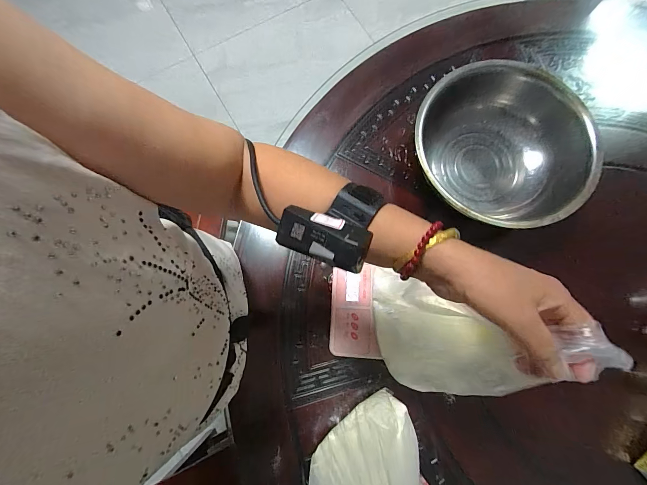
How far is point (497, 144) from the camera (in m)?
0.48
